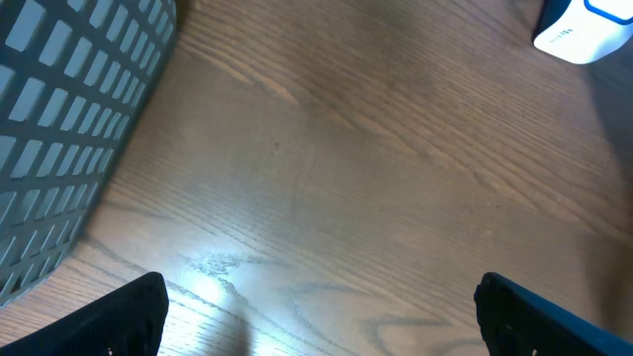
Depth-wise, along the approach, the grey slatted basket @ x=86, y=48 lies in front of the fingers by 0.159 meters.
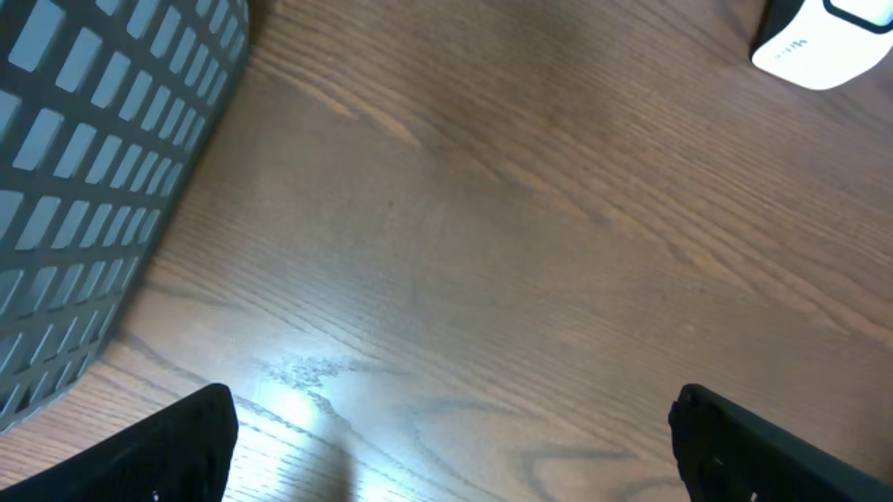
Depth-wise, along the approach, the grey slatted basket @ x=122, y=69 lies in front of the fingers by 0.159 meters.
